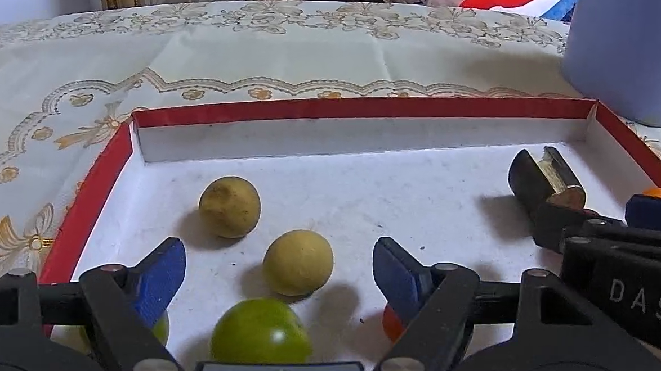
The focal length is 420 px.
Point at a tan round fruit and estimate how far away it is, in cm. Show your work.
Position in the image: (298, 262)
Opposite edges: (262, 264), (334, 264)
Apparent size = 334 - 262 = 72 px
Actual size ≈ 2.9 cm
Depth = focal length * actual size / apparent size = 420 * 2.9 / 72 = 16.9 cm
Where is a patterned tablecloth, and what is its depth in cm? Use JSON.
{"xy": [3, 118], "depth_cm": 30.0}
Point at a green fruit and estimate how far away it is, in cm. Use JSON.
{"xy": [259, 338], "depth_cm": 11.9}
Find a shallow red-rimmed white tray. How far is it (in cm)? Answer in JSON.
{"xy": [357, 108], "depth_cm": 23.7}
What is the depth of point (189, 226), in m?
0.203
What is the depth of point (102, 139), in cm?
26.4
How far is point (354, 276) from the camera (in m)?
0.176
